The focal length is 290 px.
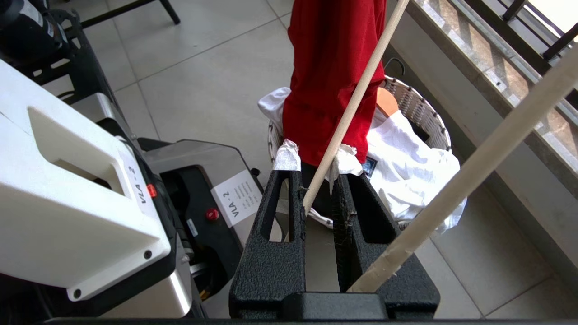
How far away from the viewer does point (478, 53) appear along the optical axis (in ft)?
2.42

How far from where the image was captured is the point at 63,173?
254 millimetres

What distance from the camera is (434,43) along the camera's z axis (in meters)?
0.84

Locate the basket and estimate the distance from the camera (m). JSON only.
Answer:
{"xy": [419, 112], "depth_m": 0.651}

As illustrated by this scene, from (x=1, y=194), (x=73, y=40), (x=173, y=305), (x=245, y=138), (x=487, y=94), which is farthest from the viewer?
(x=245, y=138)

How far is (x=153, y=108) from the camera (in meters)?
1.09

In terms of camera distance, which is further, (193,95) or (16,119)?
(193,95)

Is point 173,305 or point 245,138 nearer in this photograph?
point 173,305

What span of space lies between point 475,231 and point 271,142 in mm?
681

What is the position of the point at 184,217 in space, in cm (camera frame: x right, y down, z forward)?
(-24.6, 12.5, 66.4)

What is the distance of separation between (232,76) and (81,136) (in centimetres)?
84.6

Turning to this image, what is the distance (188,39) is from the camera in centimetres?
120.0

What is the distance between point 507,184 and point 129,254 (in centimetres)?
94.0

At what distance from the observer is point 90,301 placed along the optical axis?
14.44 inches

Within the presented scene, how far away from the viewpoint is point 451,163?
1.814 ft

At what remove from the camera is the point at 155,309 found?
1.132 feet

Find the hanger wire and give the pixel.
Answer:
(347, 112)

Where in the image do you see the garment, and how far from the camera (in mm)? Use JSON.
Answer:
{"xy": [334, 68], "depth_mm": 473}

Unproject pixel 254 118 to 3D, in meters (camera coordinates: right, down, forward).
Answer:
(-0.132, -0.159, 1.034)

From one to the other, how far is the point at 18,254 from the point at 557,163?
953 millimetres
